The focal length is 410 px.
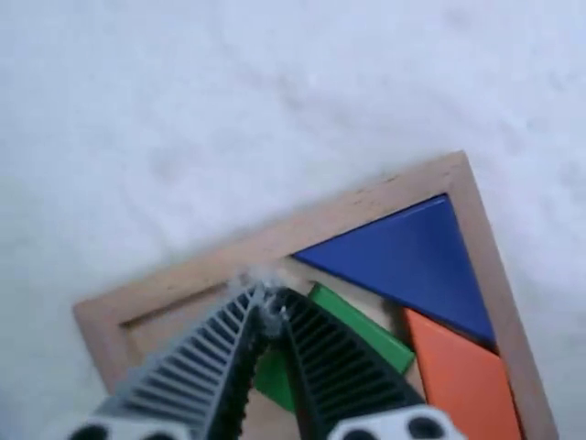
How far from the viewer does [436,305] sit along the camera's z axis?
0.121m

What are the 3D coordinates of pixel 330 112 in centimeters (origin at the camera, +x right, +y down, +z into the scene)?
(1.2, -3.3, 12.5)

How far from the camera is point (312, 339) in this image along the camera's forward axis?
9.8 centimetres

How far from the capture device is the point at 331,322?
0.333 ft

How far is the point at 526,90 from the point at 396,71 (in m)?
0.042

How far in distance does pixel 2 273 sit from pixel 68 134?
0.147 ft

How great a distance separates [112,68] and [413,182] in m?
0.093

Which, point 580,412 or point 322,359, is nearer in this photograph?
point 322,359

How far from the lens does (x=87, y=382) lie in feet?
0.407

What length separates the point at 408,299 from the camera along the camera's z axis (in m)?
0.121

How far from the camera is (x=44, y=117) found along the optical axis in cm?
11.8

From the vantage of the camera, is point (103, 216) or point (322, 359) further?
point (103, 216)

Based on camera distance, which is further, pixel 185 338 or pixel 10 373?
pixel 10 373

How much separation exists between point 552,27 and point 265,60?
0.090 metres

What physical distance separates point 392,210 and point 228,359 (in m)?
0.061

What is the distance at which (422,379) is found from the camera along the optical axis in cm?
12.4

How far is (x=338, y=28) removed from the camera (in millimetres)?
124

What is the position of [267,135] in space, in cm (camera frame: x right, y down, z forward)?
(-0.8, -2.6, 12.4)

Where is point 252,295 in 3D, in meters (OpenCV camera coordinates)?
(-0.011, 0.020, 0.114)

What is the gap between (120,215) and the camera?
122 mm

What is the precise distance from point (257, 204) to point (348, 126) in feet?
0.119
